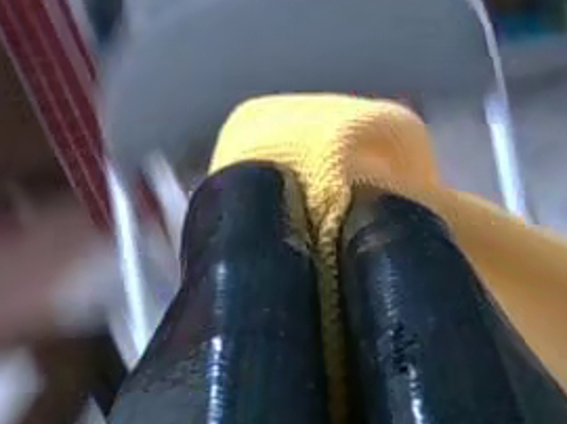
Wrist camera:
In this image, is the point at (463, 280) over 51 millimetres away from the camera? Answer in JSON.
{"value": true}
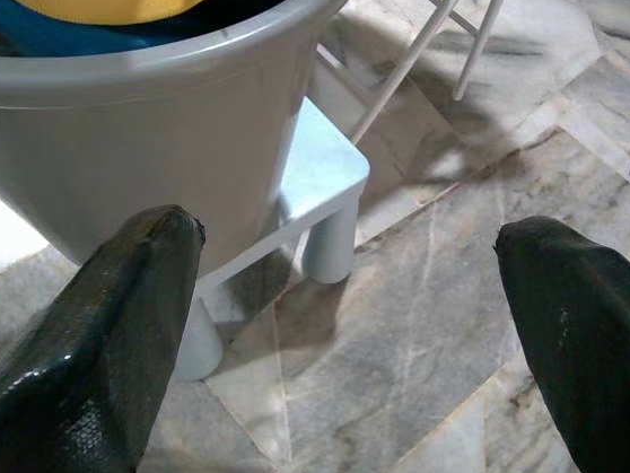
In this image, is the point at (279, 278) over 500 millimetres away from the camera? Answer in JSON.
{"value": true}
